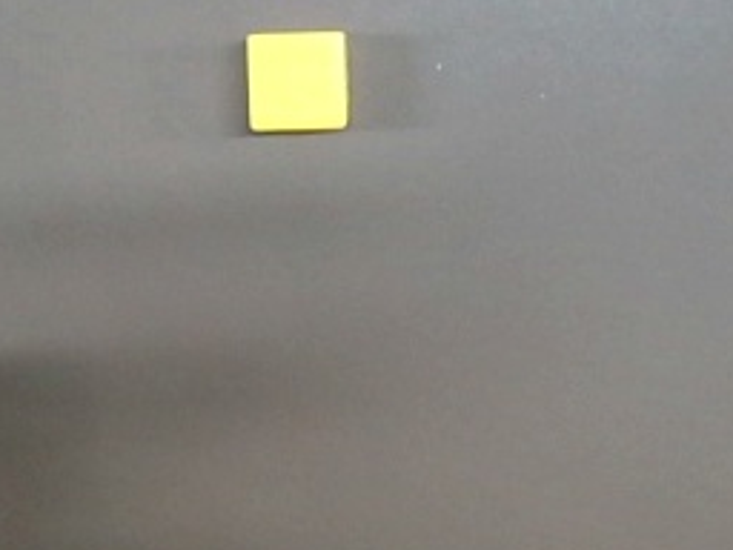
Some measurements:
At what distance from the camera does the yellow block near 293,81 appear?
Options: 272.4 centimetres | 58.3 centimetres | 126.0 centimetres
Answer:
58.3 centimetres
Estimate the camera's range to the point at 714,233.
Options: 43.3 centimetres | 62.5 centimetres
Answer:
62.5 centimetres
Range to the point at 711,350?
Options: 64.0 centimetres | 102.6 centimetres
Answer:
64.0 centimetres
Give me the range from the camera to the point at 625,64.
Options: 117.4 centimetres | 31.4 centimetres | 16.3 centimetres | 60.8 centimetres
Answer:
60.8 centimetres
How far is the point at 700,270 to the yellow block near 293,81?
Options: 25.0 centimetres | 17.7 centimetres
Answer:
25.0 centimetres
